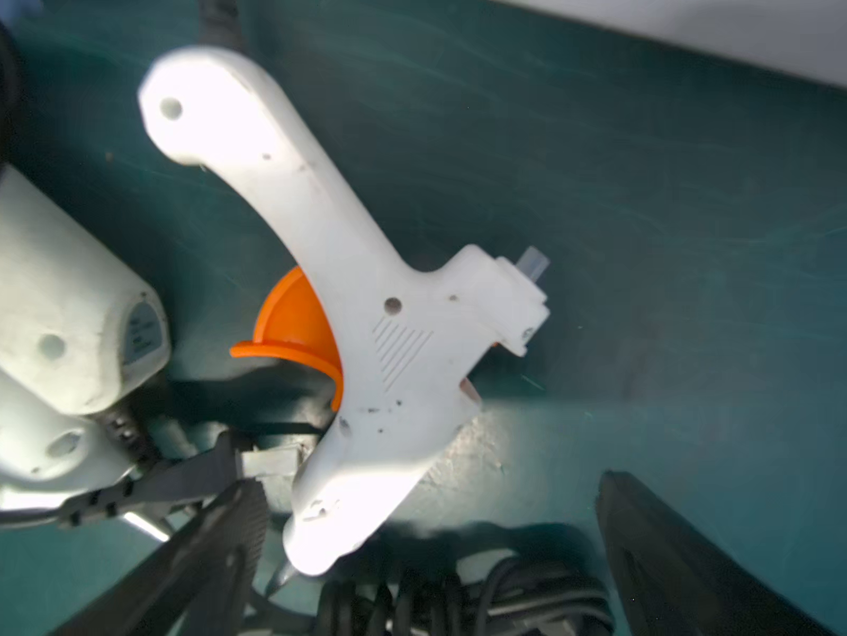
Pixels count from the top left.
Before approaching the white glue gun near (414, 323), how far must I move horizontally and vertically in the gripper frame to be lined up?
The gripper should go 0.8 cm to the left and 4.5 cm up.
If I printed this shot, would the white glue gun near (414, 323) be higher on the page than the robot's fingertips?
Yes.
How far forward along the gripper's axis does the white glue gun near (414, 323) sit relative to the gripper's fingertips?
Roughly 1.6 cm ahead of the tips.
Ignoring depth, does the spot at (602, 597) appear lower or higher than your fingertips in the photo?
The spot at (602, 597) is lower in the photo.
